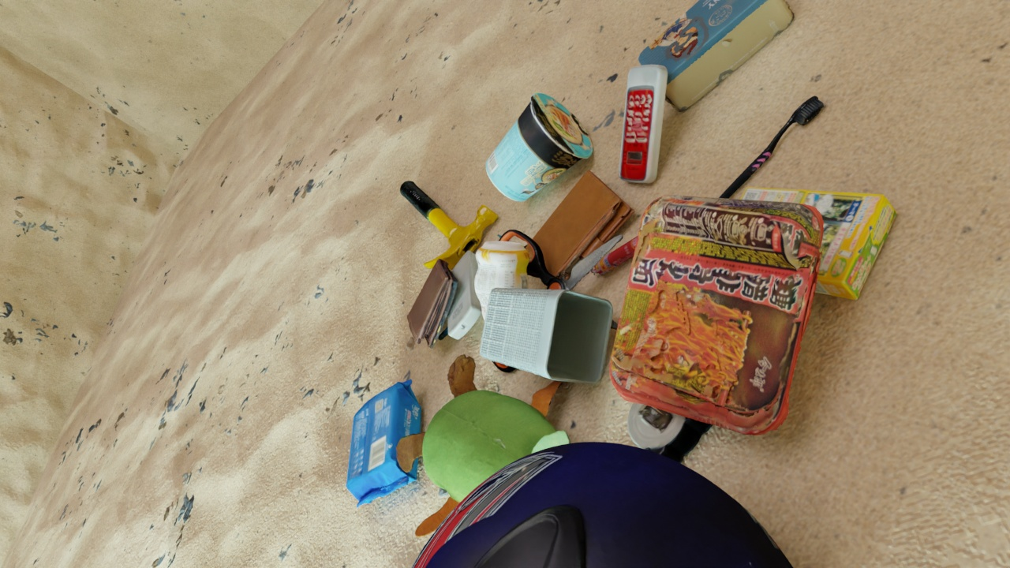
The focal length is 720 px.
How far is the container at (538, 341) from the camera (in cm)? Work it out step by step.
Edges: (481, 337), (610, 337)
True size parallel to the image plane: about 13.7 cm
Size in the image = 610 - 481 = 129 px
Distance from the camera = focal length * true size / size in the image = 720 * 13.7 / 129 = 76.5 cm
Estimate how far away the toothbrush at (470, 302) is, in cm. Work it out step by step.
Edges: (444, 330), (529, 259)
True size parallel to the image plane: about 15.0 cm
Size in the image = sqrt((529 - 444)^2 + (330 - 259)^2) = 111 px
Distance from the camera = focal length * true size / size in the image = 720 * 15.0 / 111 = 97.3 cm
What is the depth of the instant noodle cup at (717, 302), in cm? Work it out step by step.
Edges: (739, 199), (692, 420)
True size parallel to the image plane: about 19.1 cm
Size in the image = sqrt((739 - 692)^2 + (420 - 199)^2) = 226 px
Distance from the camera = focal length * true size / size in the image = 720 * 19.1 / 226 = 60.8 cm
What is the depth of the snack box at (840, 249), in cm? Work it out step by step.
Edges: (742, 198), (887, 199)
True size parallel to the image plane: about 12.9 cm
Size in the image = sqrt((887 - 742)^2 + (199 - 198)^2) = 145 px
Distance from the camera = focal length * true size / size in the image = 720 * 12.9 / 145 = 64.1 cm
